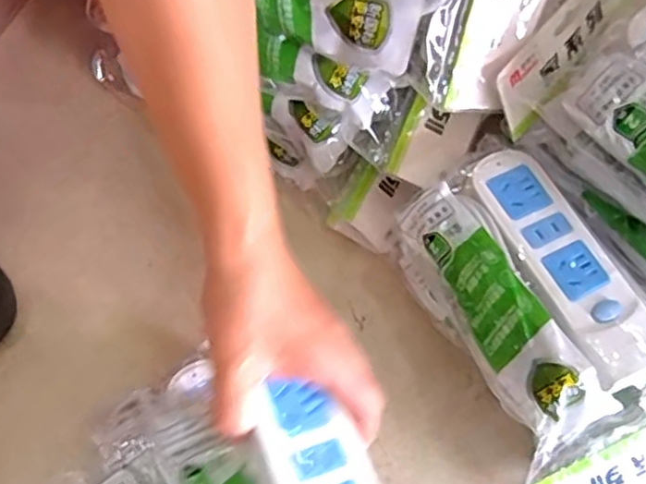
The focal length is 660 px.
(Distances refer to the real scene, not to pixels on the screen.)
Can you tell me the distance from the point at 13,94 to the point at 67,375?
0.253m

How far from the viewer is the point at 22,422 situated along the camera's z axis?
48.7 centimetres

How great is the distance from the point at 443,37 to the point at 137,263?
0.288 meters

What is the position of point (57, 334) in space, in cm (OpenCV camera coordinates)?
(-20.7, 7.3, 50.4)

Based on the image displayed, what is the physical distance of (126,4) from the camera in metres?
0.298

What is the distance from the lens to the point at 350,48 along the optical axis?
41.9 centimetres

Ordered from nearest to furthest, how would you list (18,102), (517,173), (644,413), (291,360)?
(291,360)
(644,413)
(517,173)
(18,102)

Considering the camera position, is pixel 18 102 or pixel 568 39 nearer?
pixel 568 39

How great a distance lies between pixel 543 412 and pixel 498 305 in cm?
6.8

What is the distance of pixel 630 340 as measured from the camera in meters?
0.392

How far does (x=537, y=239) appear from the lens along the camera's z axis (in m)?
0.431

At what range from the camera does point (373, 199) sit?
1.724ft

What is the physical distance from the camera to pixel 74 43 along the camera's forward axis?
1.906ft

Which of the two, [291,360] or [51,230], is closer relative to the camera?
[291,360]

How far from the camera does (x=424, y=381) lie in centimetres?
50.1

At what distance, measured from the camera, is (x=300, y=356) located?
32.6cm

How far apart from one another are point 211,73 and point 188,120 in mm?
24

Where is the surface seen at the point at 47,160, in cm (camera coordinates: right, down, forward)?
(-23.4, -6.8, 55.7)

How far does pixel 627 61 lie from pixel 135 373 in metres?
0.397

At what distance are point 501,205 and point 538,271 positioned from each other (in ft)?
0.166

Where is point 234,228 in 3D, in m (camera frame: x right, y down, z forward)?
(-0.043, -0.006, 0.314)

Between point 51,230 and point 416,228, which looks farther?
point 51,230

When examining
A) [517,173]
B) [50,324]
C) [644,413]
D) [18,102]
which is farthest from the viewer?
[18,102]
